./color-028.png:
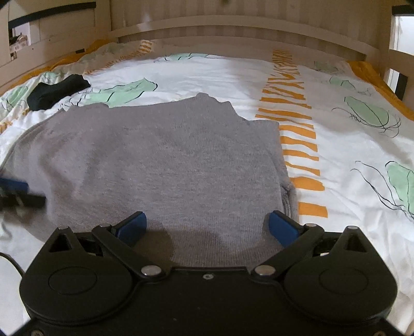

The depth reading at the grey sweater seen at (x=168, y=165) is 7 in.
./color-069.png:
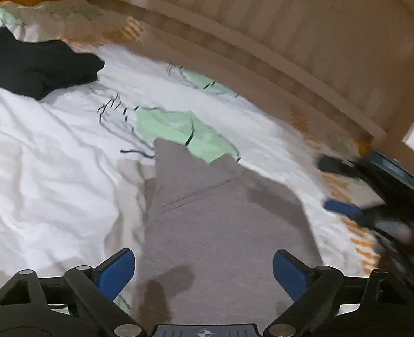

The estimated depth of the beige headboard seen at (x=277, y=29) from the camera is 43 in.
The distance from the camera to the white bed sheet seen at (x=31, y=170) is 9 in.
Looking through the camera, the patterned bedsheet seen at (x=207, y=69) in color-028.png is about 21 in away.
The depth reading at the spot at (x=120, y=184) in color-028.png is 7 in.
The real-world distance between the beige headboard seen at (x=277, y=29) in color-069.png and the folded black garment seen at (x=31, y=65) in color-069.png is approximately 43 in.
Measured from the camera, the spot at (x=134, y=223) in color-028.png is 4 in away.
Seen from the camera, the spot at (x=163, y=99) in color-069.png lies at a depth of 23 in.
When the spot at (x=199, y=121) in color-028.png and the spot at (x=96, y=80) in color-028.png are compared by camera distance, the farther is the spot at (x=96, y=80) in color-028.png.
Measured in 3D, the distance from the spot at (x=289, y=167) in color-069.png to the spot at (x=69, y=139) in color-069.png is 19 in.
